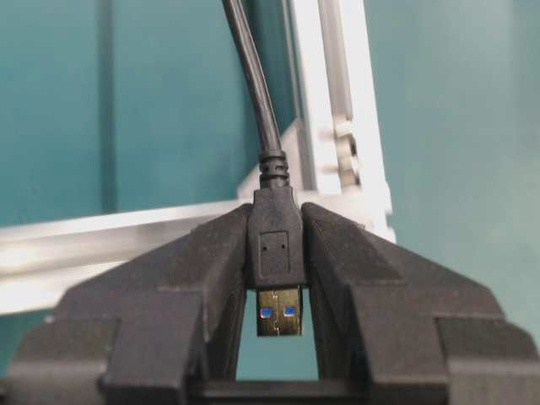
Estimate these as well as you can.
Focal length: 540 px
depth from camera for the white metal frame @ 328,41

8.5 inches

